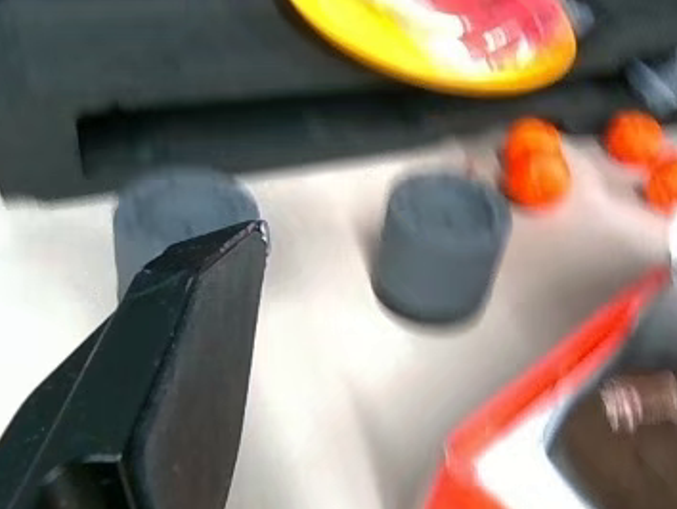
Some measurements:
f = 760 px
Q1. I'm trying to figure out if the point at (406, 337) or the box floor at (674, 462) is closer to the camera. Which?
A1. the box floor at (674, 462)

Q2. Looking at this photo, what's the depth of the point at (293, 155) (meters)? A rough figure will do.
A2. 0.48 meters

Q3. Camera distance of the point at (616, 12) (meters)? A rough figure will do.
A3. 0.49 meters

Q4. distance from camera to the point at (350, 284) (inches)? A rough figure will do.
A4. 16 inches

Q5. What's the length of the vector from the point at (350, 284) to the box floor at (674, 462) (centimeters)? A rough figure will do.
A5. 19 centimeters

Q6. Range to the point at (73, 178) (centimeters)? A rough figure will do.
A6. 42 centimeters

